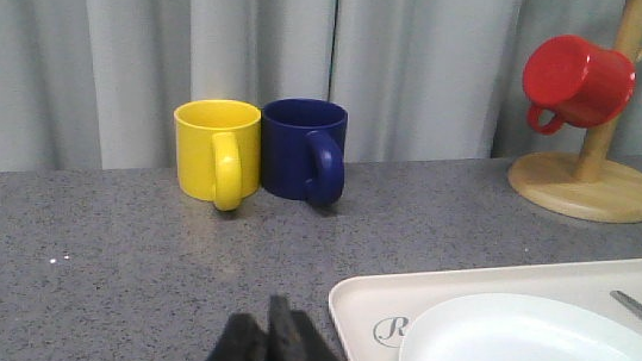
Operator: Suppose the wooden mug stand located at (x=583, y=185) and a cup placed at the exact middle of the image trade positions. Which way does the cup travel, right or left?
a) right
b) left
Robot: a
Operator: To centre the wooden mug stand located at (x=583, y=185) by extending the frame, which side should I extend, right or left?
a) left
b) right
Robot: b
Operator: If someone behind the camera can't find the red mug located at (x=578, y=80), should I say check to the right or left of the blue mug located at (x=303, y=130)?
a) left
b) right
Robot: b
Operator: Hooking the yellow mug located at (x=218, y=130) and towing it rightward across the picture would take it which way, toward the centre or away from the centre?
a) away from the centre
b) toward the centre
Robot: b
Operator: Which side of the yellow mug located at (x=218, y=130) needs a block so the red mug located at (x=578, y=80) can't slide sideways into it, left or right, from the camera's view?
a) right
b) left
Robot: a
